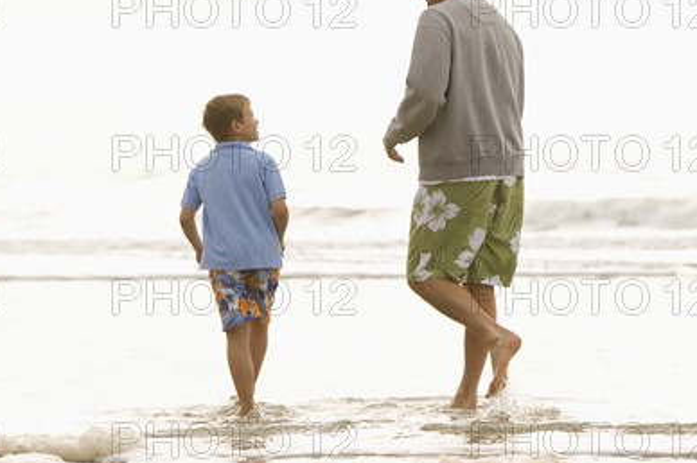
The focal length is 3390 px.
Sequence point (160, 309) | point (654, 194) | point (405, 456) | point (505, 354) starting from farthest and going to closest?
point (654, 194) → point (160, 309) → point (505, 354) → point (405, 456)

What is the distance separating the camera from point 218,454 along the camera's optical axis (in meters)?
11.3

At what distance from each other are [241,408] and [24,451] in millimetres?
2587

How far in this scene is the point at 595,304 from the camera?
25.1m

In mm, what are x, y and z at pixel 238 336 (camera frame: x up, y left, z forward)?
(-436, 458, 14084)

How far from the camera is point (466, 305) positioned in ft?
42.9

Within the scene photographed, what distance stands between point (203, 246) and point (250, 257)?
14.7 inches

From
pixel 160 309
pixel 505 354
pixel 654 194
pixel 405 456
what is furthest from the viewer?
pixel 654 194

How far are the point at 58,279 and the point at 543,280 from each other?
4.59m

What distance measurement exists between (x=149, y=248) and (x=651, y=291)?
17.9m

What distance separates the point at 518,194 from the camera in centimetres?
1357

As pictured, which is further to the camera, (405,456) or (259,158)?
(259,158)

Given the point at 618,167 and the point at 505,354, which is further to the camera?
the point at 618,167

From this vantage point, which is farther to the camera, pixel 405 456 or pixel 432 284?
pixel 432 284

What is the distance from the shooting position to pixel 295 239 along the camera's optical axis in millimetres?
52341

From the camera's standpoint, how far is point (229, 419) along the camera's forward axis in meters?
13.5

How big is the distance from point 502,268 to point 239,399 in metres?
1.26

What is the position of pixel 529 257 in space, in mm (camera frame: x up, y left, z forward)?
(-299, -2076, 39079)

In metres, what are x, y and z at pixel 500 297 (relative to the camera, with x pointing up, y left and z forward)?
(-0.52, -1.19, 26.70)

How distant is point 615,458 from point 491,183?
8.54 ft

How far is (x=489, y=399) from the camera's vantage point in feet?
43.6

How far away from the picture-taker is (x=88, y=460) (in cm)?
1125

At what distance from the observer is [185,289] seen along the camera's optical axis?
29.9m
